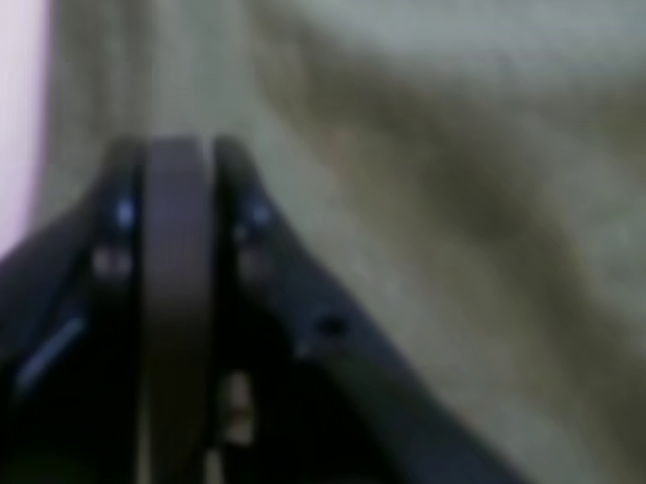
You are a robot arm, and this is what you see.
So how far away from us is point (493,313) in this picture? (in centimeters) 17.7 cm
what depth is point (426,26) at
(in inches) 7.0 in
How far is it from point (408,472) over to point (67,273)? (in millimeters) 42 mm
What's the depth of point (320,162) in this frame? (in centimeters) 17.2 cm
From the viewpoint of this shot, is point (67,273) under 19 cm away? yes
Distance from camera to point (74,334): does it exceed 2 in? yes
